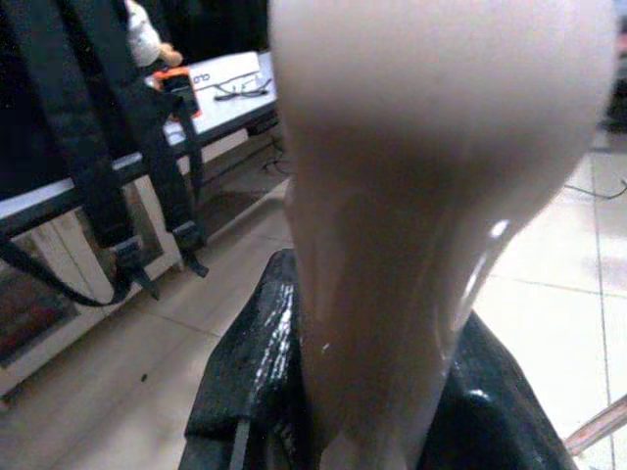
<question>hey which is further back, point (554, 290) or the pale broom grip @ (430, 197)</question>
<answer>Point (554, 290).</answer>
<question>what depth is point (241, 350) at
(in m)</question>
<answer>It's roughly 0.061 m from the lens.</answer>
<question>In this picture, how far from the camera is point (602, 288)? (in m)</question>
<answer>Maybe 1.017 m.</answer>
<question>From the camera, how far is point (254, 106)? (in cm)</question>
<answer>About 69.0 cm from the camera.</answer>
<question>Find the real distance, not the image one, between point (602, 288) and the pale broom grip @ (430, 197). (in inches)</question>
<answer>48.0 in</answer>
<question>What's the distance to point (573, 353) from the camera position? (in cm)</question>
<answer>87.2 cm or so.</answer>
